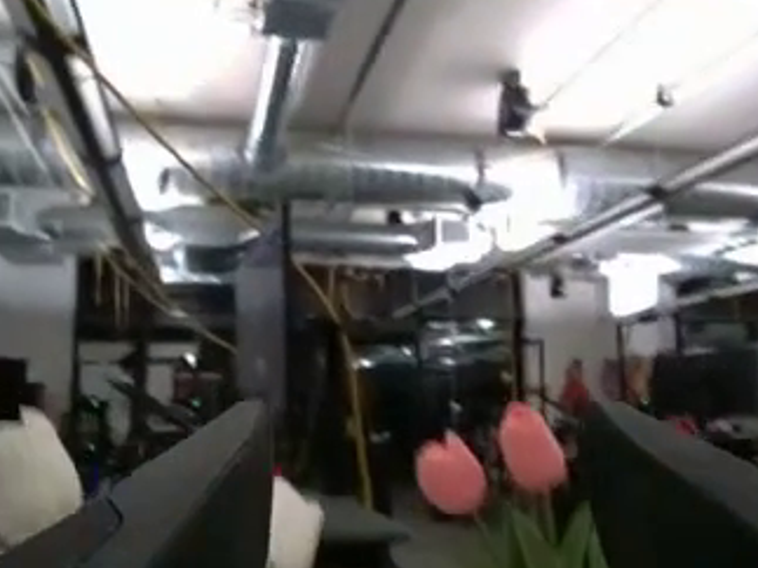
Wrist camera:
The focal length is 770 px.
What about the pink tulip at (447,470), within 200 mm of the jaw tips?

No.

